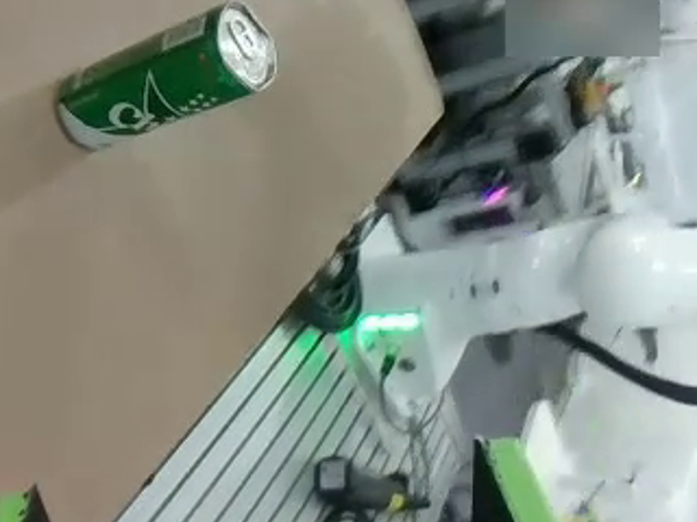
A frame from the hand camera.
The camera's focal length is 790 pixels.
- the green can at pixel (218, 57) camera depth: 40.4 cm
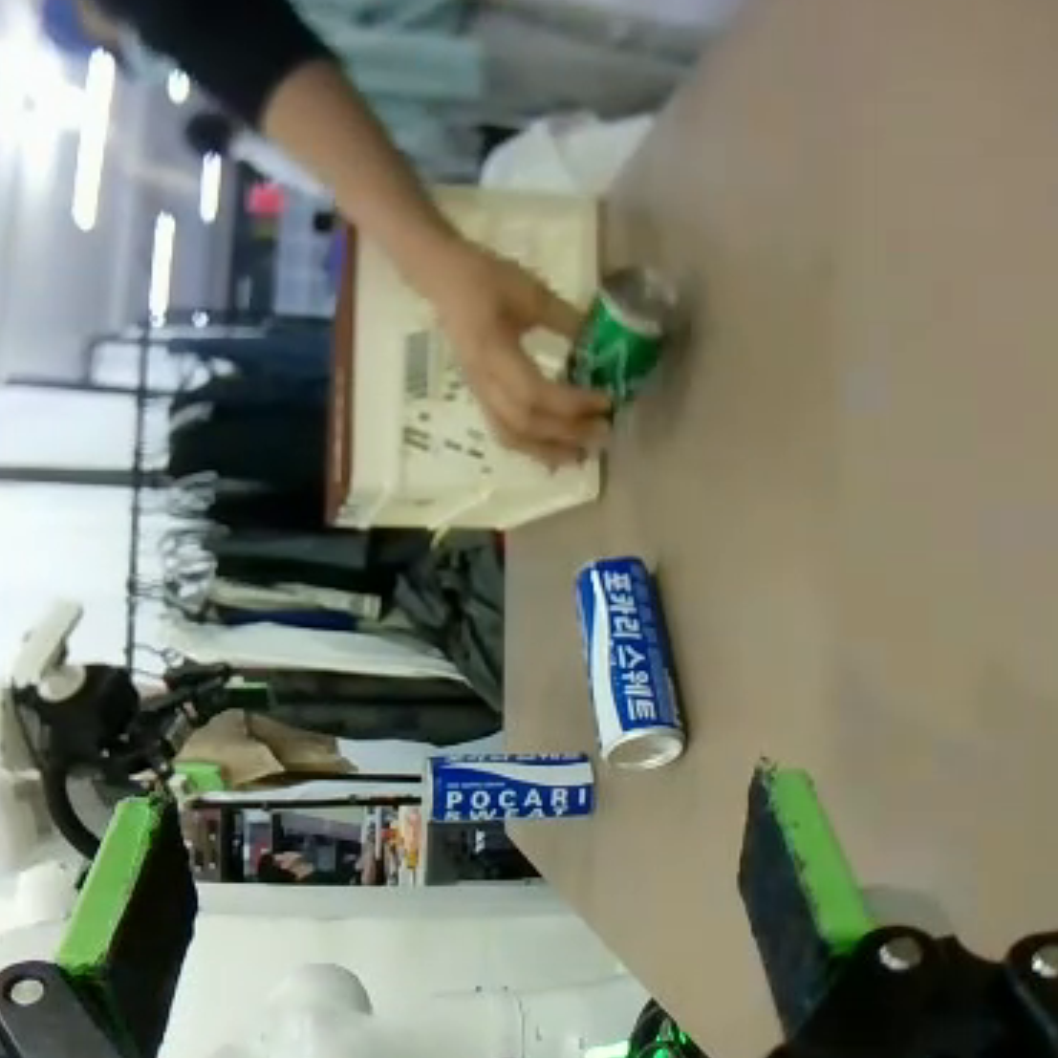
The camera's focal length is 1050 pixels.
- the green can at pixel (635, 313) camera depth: 63.3 cm
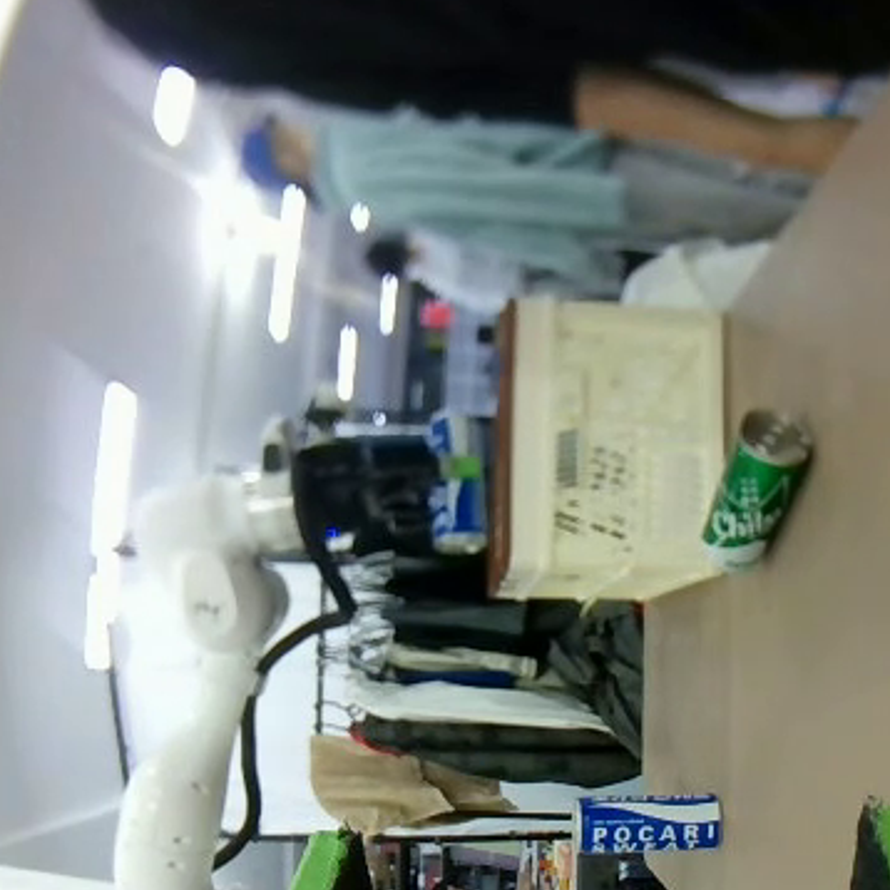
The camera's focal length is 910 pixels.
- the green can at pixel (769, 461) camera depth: 60.9 cm
